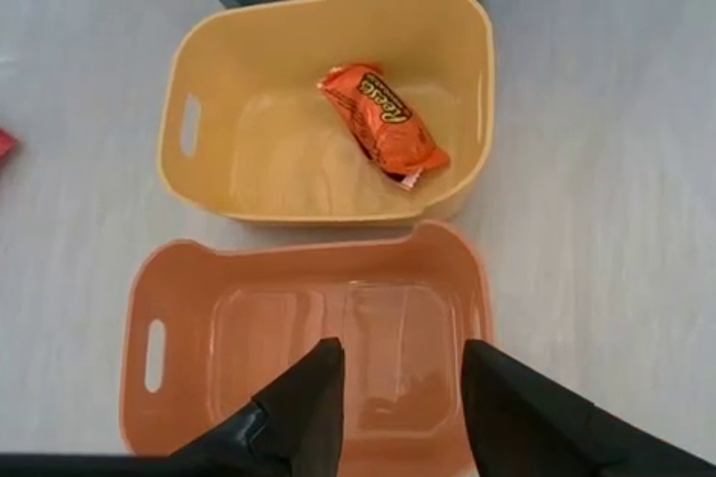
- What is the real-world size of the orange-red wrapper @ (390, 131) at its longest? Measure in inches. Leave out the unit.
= 2.8
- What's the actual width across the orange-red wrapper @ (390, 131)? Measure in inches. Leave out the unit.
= 1.2
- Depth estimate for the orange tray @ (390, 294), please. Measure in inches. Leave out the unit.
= 9.9
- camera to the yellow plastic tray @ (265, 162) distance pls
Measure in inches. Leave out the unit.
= 11.2
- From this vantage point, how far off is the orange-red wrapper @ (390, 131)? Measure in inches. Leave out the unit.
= 9.9
